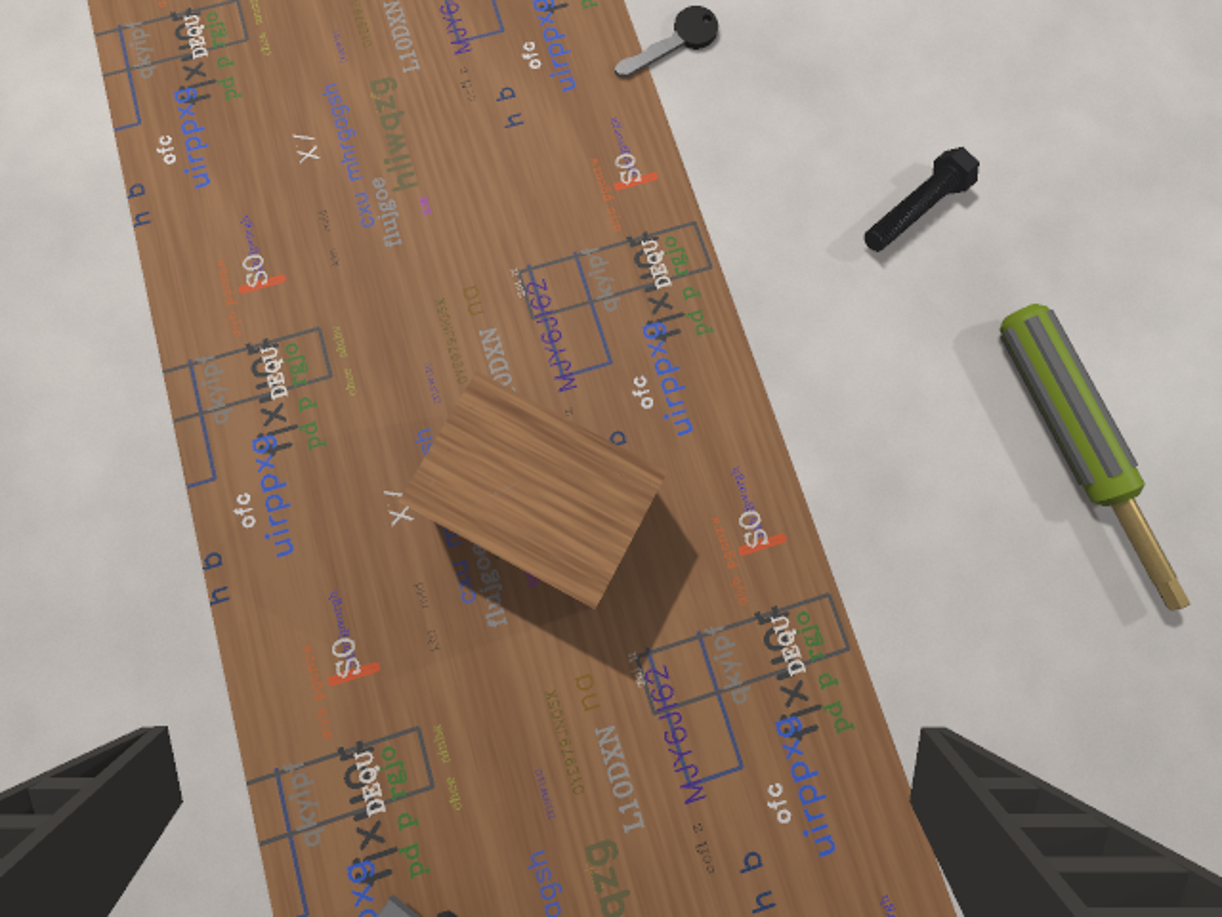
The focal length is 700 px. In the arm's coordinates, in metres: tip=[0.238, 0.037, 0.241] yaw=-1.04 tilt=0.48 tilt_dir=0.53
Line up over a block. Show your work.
Block: pixel (533, 488)
Going straight down, the gripper lands at: (578, 661)
Offset right in the picture ~ -0.013 m
Offset up in the picture ~ 0.056 m
Picture right, in the arm's axes = (cos(yaw), sin(yaw)) = (cos(-1.04), sin(-1.04)) = (0.506, -0.862)
Picture up, in the arm's axes = (-sin(yaw), cos(yaw)) = (0.862, 0.506)
Move = offset right * picture right + offset up * picture up = -0.013 * (0.506, -0.862) + 0.056 * (0.862, 0.506) = (0.042, 0.040) m
New position = tip + move = (0.238, 0.037) + (0.042, 0.040) = (0.280, 0.077) m
Length of the move = sqrt(0.042**2 + 0.040**2) = 0.058 m
Lined up before the move (within 0.02 m)? 0.058 >= 0.02, so no
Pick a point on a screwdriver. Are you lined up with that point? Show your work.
Screwdriver: pixel (1085, 432)
Going straight down, the gripper lands at: (578, 661)
Offset right in the picture ~ 0.183 m
Offset up in the picture ~ 0.082 m
Picture right, in the arm's axes = (cos(yaw), sin(yaw)) = (cos(-1.04), sin(-1.04)) = (0.506, -0.862)
Picture up, in the arm's axes = (-sin(yaw), cos(yaw)) = (0.862, 0.506)
Move = offset right * picture right + offset up * picture up = 0.183 * (0.506, -0.862) + 0.082 * (0.862, 0.506) = (0.163, -0.116) m
New position = tip + move = (0.238, 0.037) + (0.163, -0.116) = (0.401, -0.079) m
Length of the move = sqrt(0.163**2 + (-0.116)**2) = 0.200 m
Lined up (within 0.02 m)? 0.200 >= 0.02, so no
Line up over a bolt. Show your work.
Bolt: pixel (927, 195)
Going straight down, the gripper lands at: (578, 661)
Offset right in the picture ~ 0.136 m
Offset up in the picture ~ 0.178 m
Picture right, in the arm's axes = (cos(yaw), sin(yaw)) = (cos(-1.04), sin(-1.04)) = (0.506, -0.862)
Picture up, in the arm's axes = (-sin(yaw), cos(yaw)) = (0.862, 0.506)
Move = offset right * picture right + offset up * picture up = 0.136 * (0.506, -0.862) + 0.178 * (0.862, 0.506) = (0.222, -0.027) m
New position = tip + move = (0.238, 0.037) + (0.222, -0.027) = (0.460, 0.010) m
Length of the move = sqrt(0.222**2 + (-0.027)**2) = 0.224 m
Lined up before the move (within 0.02 m)? 0.224 >= 0.02, so no
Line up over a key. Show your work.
Key: pixel (684, 35)
Going straight down, the gripper lands at: (578, 661)
Offset right in the picture ~ 0.042 m
Offset up in the picture ~ 0.256 m
Picture right, in the arm's axes = (cos(yaw), sin(yaw)) = (cos(-1.04), sin(-1.04)) = (0.506, -0.862)
Picture up, in the arm's axes = (-sin(yaw), cos(yaw)) = (0.862, 0.506)
Move = offset right * picture right + offset up * picture up = 0.042 * (0.506, -0.862) + 0.256 * (0.862, 0.506) = (0.242, 0.093) m
New position = tip + move = (0.238, 0.037) + (0.242, 0.093) = (0.480, 0.130) m
Length of the move = sqrt(0.242**2 + 0.093**2) = 0.259 m
Lined up before the move (within 0.02 m)? 0.259 >= 0.02, so no
